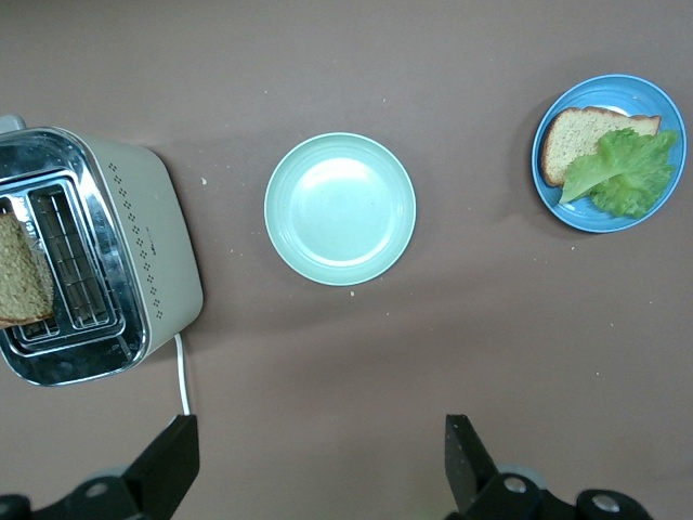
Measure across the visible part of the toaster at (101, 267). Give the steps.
Physical size ≈ 24.2 cm
Edge pixels: (101, 139), (101, 376)
Size in pixels = 376 - 139 = 237 px
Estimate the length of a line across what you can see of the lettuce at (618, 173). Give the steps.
Physical size ≈ 10.6 cm
Edge pixels: (610, 212), (629, 128)
Size in pixels = √((629 - 610)² + (212 - 128)²) = 86 px
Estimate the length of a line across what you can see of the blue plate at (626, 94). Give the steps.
Physical size ≈ 20.0 cm
Edge pixels: (609, 75), (609, 231)
Size in pixels = 231 - 75 = 156 px
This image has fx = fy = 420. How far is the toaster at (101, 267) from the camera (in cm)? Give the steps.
Depth = focal length × physical size / size in pixels = 420 × 24.2 / 237 = 42.9 cm
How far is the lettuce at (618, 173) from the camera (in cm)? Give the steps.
Depth = focal length × physical size / size in pixels = 420 × 10.6 / 86 = 51.8 cm
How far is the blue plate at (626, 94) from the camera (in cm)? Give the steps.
Depth = focal length × physical size / size in pixels = 420 × 20.0 / 156 = 53.8 cm
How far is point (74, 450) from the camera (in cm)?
63.2
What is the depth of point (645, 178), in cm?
52.5
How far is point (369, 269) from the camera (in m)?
0.571
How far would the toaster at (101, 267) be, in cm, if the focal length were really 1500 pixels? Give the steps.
Depth = focal length × physical size / size in pixels = 1500 × 24.2 / 237 = 153.2 cm
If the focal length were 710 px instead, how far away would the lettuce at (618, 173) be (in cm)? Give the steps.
Depth = focal length × physical size / size in pixels = 710 × 10.6 / 86 = 87.5 cm
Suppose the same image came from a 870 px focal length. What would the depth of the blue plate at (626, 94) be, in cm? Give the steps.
Depth = focal length × physical size / size in pixels = 870 × 20.0 / 156 = 111.5 cm
